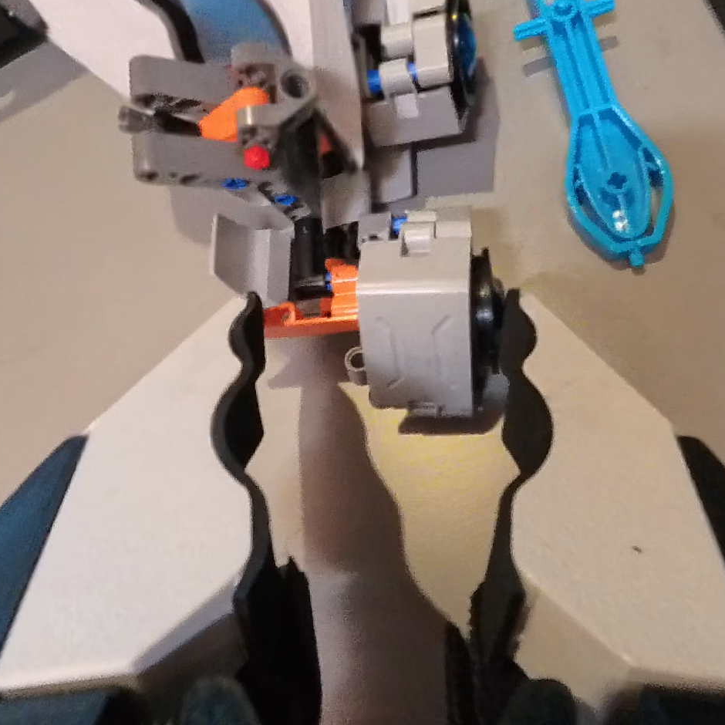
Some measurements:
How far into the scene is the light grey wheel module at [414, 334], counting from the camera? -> 13.4 centimetres.
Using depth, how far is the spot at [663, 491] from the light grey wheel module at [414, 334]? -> 6.5 centimetres.
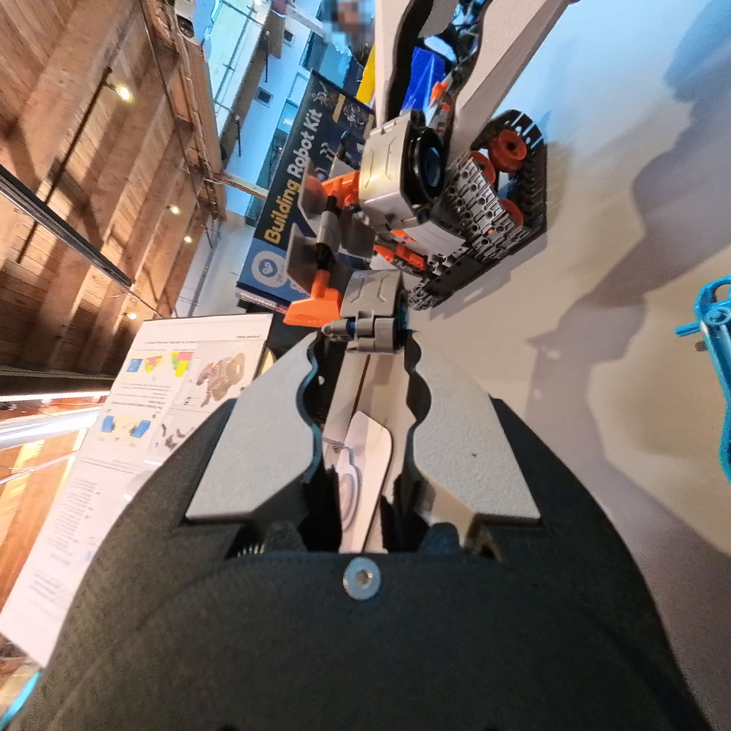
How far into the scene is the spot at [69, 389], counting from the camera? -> 352.0 centimetres.
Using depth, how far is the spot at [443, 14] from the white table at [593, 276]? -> 16.1 centimetres.
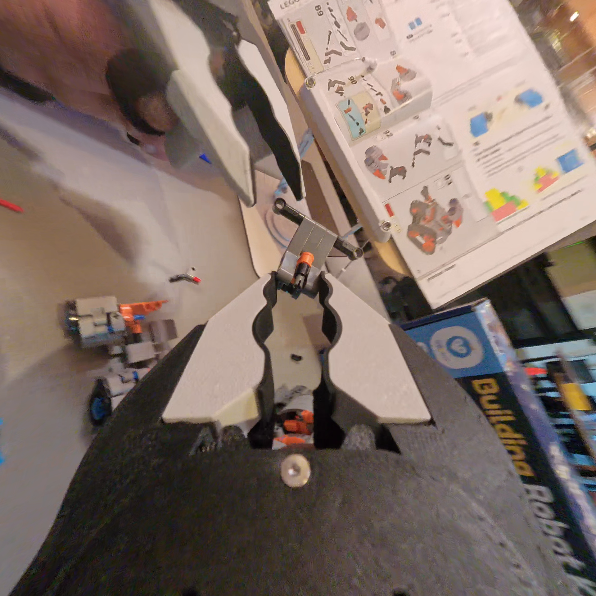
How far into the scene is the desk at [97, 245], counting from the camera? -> 24.7 centimetres.
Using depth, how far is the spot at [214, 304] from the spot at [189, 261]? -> 6.1 centimetres.
